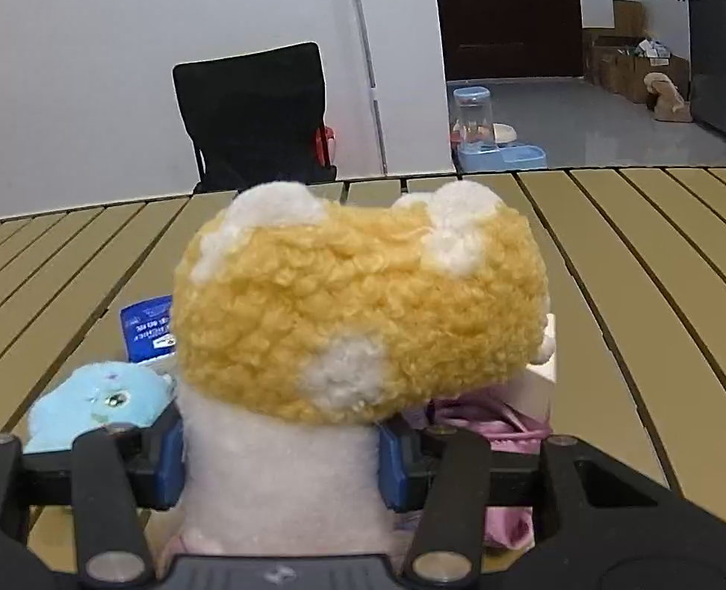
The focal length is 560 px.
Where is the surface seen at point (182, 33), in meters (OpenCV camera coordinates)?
(-0.556, -0.840, 1.564)

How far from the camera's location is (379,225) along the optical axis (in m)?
0.111

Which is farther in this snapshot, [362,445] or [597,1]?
[597,1]

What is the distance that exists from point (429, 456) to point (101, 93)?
1940mm

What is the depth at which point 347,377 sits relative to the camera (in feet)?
0.342

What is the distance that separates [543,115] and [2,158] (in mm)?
2644

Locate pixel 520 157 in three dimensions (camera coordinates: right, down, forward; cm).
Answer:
(53.5, -44.8, 176.3)

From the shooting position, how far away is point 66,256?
50.1 centimetres

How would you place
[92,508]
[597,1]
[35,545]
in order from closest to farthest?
[92,508], [35,545], [597,1]

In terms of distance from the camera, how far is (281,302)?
4.02 inches

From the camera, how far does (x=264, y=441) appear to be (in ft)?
0.351

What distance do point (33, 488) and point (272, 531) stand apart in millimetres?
50

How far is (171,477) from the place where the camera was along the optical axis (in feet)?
0.320

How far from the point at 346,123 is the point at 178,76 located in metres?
0.635

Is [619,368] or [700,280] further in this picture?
[700,280]

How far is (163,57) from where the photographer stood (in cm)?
160.3

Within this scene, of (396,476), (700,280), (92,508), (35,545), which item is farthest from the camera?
(700,280)

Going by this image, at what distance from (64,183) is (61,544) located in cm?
197.4

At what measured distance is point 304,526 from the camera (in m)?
0.110

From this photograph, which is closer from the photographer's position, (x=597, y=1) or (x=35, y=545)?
(x=35, y=545)

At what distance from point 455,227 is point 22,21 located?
2.086 meters

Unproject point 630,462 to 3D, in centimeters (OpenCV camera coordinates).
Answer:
(12.6, 7.7, 22.7)

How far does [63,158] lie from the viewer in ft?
5.851
